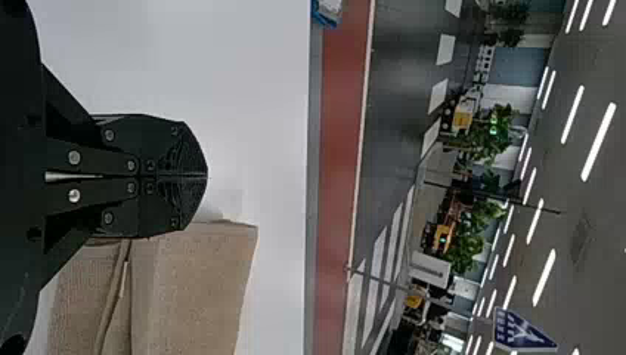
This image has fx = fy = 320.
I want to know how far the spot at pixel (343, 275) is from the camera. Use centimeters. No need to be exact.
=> The depth is 375 cm.
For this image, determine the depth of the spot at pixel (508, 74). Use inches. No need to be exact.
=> Looks like 498 in.
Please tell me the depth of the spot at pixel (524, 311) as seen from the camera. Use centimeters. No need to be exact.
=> 677 cm or so.
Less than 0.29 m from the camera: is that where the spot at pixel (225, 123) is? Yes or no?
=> No.
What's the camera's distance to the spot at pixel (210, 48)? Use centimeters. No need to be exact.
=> Its depth is about 34 cm.
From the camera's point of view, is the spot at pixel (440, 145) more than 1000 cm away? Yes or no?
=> No.
